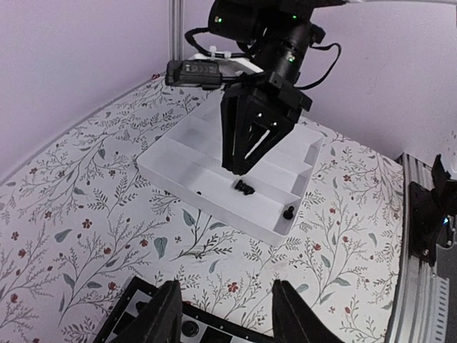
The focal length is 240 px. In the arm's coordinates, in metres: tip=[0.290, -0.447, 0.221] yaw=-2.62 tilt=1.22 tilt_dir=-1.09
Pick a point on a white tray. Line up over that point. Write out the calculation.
White tray: pixel (181, 163)
Spot straight below the gripper: (208, 333)
Error right in the picture ~ -0.060 m
Error up in the picture ~ 0.275 m
Picture right, in the arm's axes = (cos(yaw), sin(yaw)) = (cos(-2.62), sin(-2.62)) = (-0.867, -0.498)
Picture up, in the arm's axes = (-sin(yaw), cos(yaw)) = (0.498, -0.867)
Move = error right * picture right + error up * picture up = -0.060 * (-0.867, -0.498) + 0.275 * (0.498, -0.867) = (0.189, -0.209) m
Target = tip + move = (0.290, -0.447) + (0.189, -0.209) = (0.479, -0.656) m
Distance to move = sqrt(0.189**2 + (-0.209)**2) = 0.282 m
Lined up already (within 0.02 m)? 0.282 >= 0.02, so no
